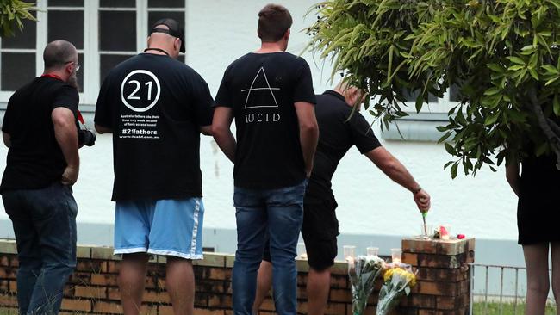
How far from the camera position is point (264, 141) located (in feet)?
45.5

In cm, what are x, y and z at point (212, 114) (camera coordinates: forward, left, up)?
(1432, 37, 24)

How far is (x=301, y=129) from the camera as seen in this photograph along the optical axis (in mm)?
13750

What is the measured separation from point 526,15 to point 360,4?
144cm

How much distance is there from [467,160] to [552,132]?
0.45m

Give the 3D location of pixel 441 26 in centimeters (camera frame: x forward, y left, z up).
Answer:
(1050, -65, 53)

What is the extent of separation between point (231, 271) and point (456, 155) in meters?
4.95

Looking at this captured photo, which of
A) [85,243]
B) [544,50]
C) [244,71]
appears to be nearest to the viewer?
[544,50]

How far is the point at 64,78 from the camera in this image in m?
15.5

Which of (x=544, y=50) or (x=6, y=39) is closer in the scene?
(x=544, y=50)

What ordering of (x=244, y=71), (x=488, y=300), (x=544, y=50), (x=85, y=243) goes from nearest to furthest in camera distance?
(x=544, y=50)
(x=244, y=71)
(x=488, y=300)
(x=85, y=243)

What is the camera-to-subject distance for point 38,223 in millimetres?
15070

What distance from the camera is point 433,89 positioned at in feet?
37.3

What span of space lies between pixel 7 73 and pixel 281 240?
12.0 metres

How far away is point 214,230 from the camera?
24.2 m

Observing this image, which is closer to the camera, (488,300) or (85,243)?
(488,300)

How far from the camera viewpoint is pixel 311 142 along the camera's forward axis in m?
13.9

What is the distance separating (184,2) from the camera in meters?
24.6

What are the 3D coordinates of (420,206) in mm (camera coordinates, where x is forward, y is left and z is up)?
(16062, -872, -307)

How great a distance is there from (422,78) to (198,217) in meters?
3.07

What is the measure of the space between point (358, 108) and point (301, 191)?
59 centimetres

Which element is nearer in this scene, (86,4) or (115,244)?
(115,244)

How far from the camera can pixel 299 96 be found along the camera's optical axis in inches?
541
